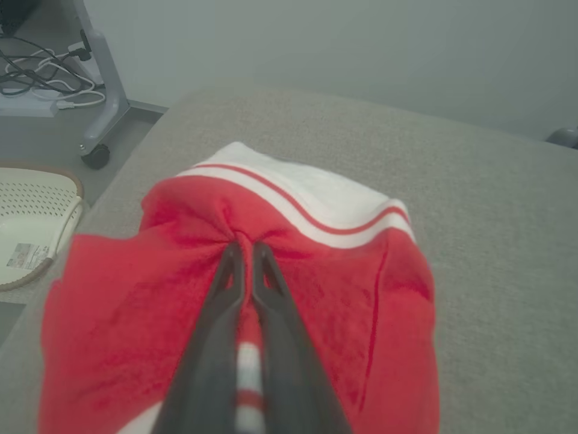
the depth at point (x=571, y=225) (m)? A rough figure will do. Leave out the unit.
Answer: 0.24
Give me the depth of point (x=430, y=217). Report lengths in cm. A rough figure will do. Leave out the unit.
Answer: 23
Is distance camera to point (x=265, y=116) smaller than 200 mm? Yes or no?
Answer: no
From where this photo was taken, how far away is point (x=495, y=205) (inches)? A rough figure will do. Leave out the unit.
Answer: 9
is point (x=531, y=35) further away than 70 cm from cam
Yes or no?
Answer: no
